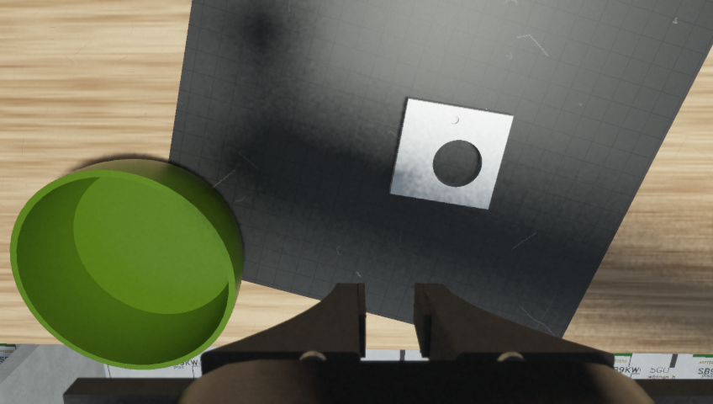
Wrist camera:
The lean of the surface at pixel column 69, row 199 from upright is 15°.
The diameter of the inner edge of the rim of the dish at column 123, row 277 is 0.139 m.
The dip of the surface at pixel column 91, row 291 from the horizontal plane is 73°.
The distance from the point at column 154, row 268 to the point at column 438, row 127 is 0.237 m.
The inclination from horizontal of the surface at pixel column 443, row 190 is 1°.
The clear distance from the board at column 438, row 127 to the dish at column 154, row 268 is 0.109 m.
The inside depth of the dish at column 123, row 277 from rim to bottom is 0.051 m.
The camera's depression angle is 69°.
